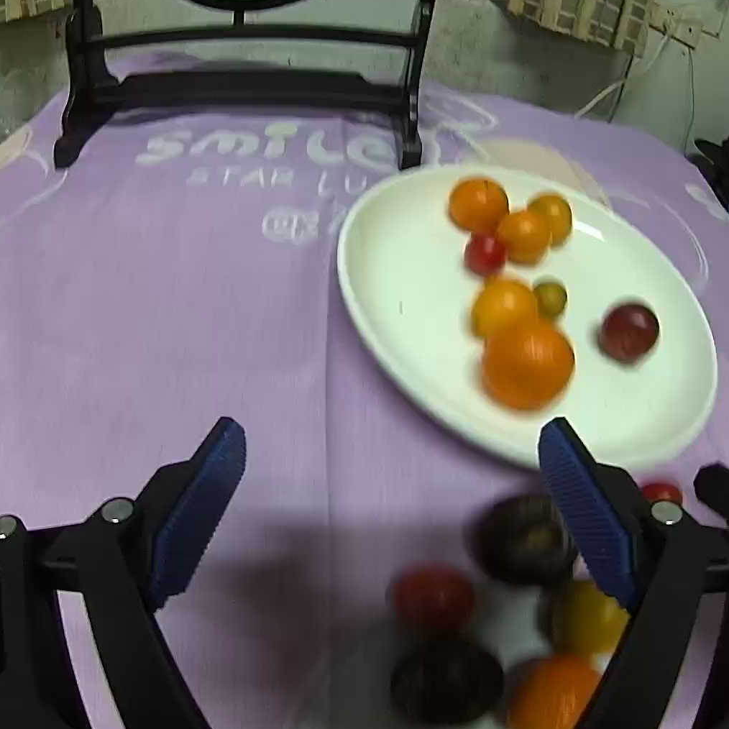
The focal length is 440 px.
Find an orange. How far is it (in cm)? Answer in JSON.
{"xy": [528, 361], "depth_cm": 19.5}
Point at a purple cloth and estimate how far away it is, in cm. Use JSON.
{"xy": [60, 335], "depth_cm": 19.9}
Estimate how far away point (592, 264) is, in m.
0.318
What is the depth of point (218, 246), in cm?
26.9
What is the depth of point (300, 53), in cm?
89.8
